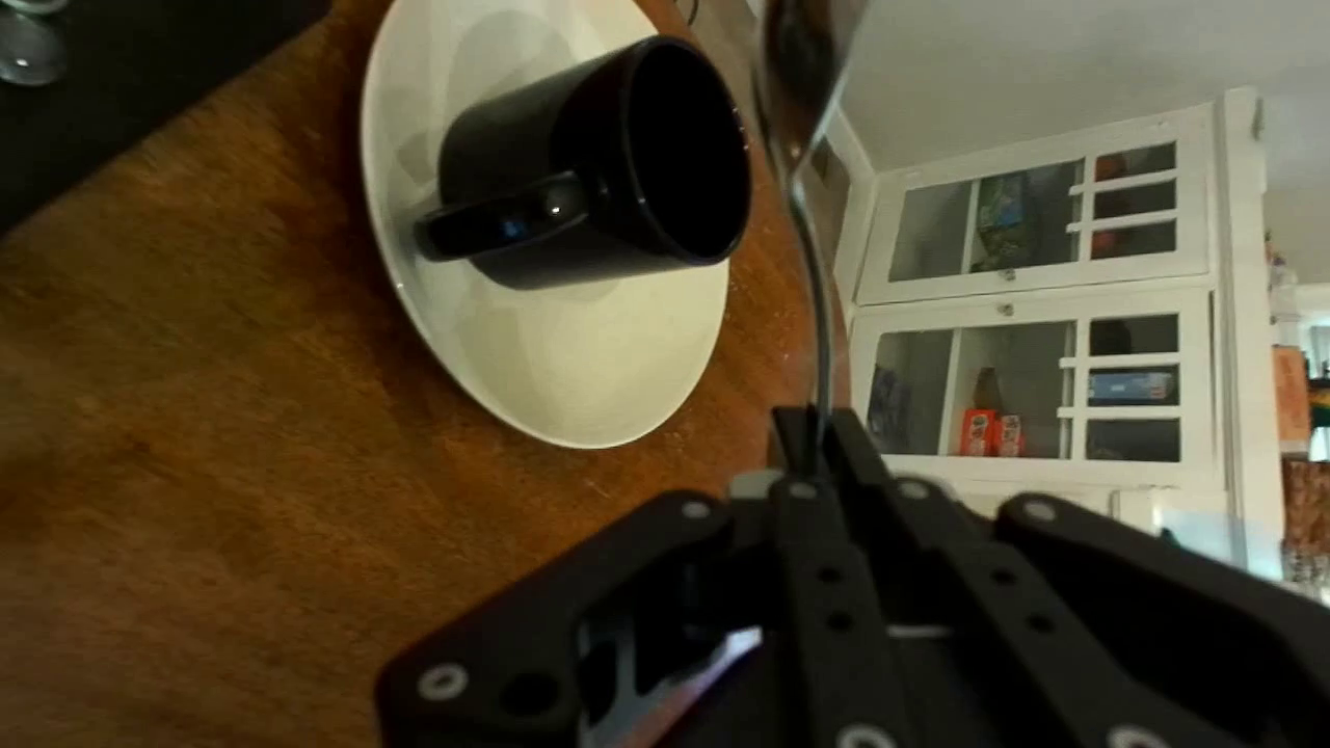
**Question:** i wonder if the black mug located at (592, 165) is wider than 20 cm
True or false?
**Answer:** false

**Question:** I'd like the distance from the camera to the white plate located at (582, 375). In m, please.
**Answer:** 0.354 m

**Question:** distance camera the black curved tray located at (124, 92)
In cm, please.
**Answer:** 20.5 cm

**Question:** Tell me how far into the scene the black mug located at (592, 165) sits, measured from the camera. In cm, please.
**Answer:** 25.2 cm

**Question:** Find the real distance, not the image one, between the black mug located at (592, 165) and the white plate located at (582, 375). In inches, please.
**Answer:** 4.9 in

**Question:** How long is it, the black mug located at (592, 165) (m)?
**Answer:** 0.123 m

